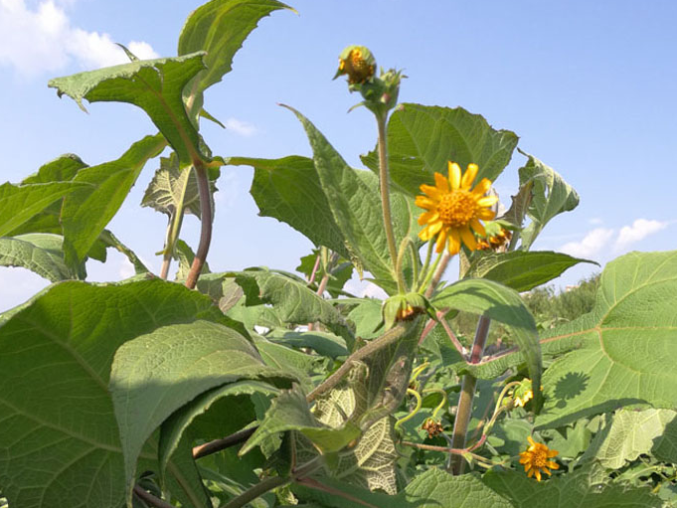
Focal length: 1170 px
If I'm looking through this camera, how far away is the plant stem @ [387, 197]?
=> 48.8 centimetres.
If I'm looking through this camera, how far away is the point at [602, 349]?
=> 59.3 centimetres.
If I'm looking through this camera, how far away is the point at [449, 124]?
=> 56.5 centimetres.
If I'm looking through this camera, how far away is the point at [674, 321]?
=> 56.8 centimetres.
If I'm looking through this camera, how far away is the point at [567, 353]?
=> 61.6 centimetres.
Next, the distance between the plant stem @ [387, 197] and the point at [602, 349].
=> 16.5 centimetres.
